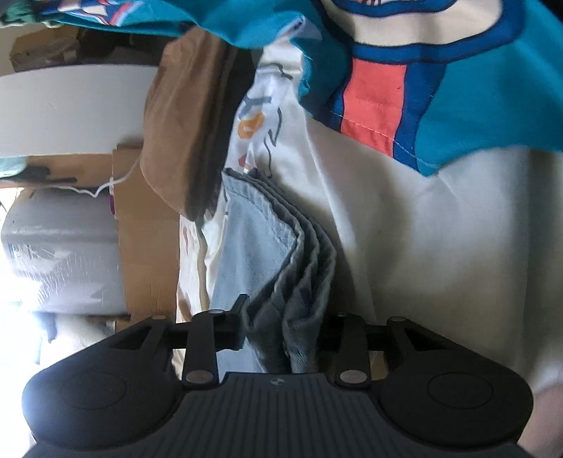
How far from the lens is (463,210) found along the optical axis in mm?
77

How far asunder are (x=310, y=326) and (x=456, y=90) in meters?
0.105

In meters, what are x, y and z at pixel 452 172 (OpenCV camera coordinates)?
(0.063, -0.022, 0.080)

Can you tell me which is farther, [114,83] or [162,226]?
[162,226]

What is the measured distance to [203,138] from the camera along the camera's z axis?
0.956 ft

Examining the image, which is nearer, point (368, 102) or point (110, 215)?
point (368, 102)

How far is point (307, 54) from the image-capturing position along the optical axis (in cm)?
11.2

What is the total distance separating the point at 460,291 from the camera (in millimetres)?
78

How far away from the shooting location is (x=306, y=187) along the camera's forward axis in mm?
168

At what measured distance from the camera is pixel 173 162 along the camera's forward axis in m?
0.325

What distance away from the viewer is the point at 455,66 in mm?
66

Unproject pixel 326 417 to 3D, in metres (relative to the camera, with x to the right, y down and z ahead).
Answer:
(0.010, 0.039, 0.044)

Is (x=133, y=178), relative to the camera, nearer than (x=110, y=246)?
Yes

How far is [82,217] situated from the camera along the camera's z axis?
75.2cm

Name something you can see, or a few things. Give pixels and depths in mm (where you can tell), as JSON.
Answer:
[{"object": "white sheet", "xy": [404, 229], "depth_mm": 106}, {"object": "jeans", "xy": [260, 246]}]

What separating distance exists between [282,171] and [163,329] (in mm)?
147

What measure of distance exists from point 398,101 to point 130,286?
1.025 m

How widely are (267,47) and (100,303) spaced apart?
1.111 m
